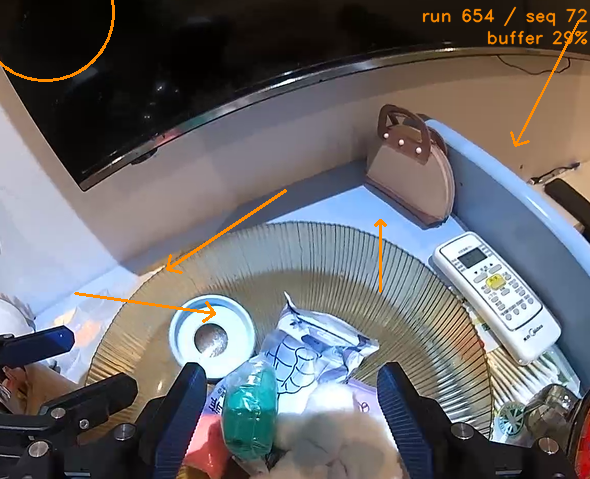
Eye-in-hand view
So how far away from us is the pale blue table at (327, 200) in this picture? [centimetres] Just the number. 36.5
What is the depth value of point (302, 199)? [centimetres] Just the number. 37.8
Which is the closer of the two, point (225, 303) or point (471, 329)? point (471, 329)
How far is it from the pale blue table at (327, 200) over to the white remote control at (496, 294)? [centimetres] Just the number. 21.5
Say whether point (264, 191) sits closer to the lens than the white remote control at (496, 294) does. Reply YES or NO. NO
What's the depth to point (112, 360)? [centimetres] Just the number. 20.0
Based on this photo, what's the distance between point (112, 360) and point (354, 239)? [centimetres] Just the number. 20.7
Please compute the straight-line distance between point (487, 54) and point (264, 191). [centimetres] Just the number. 31.2
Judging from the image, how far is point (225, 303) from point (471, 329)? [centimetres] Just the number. 18.0
